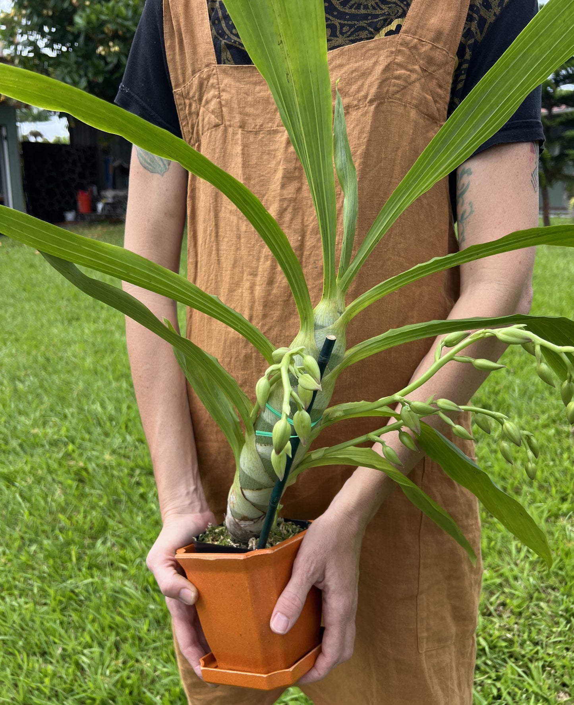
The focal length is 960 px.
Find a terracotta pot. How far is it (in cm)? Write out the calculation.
Location: (250, 615)
Endpoints: (225, 553), (281, 684)
Apparent span = sqrt((281 - 225)^2 + (684 - 553)^2) = 142 px
True span ≈ 13.3 cm
Depth = focal length * true span / apparent span = 960 * 13.3 / 142 = 89.9 cm
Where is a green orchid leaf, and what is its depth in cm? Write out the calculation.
Location: (182, 347)
Endpoints: (43, 252), (250, 424)
Apparent span = sqrt((250 - 43)^2 + (424 - 252)^2) = 269 px
True span ≈ 23.7 cm
Depth = focal length * true span / apparent span = 960 * 23.7 / 269 = 84.6 cm
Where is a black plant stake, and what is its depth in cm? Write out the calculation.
Location: (295, 447)
Endpoints: (259, 547), (333, 335)
Apparent span = sqrt((333 - 259)^2 + (547 - 335)^2) = 225 px
True span ≈ 19.4 cm
Depth = focal length * true span / apparent span = 960 * 19.4 / 225 = 82.8 cm
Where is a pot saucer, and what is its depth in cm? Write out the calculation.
Location: (258, 678)
Endpoints: (203, 676), (312, 667)
Apparent span = sqrt((312 - 203)^2 + (676 - 667)^2) = 109 px
True span ≈ 10.3 cm
Depth = focal length * true span / apparent span = 960 * 10.3 / 109 = 90.7 cm
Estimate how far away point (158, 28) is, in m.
1.044
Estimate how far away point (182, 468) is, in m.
1.066
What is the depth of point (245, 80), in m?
1.016
